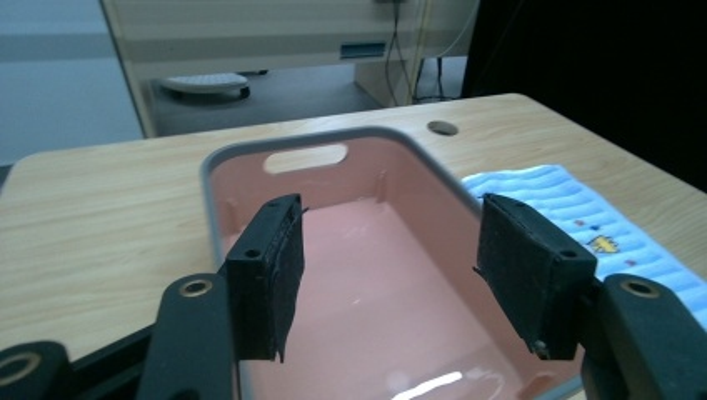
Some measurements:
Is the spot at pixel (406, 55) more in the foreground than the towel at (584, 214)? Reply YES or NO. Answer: NO
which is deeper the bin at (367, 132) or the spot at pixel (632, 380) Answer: The bin at (367, 132) is further.
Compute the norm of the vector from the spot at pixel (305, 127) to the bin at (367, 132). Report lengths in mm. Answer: I'd say 196 mm.
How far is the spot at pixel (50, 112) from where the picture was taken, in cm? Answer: Approximately 114.1 cm.
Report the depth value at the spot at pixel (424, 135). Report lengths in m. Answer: The camera is 0.540 m from the spot at pixel (424, 135).
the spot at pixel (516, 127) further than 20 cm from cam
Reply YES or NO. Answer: YES
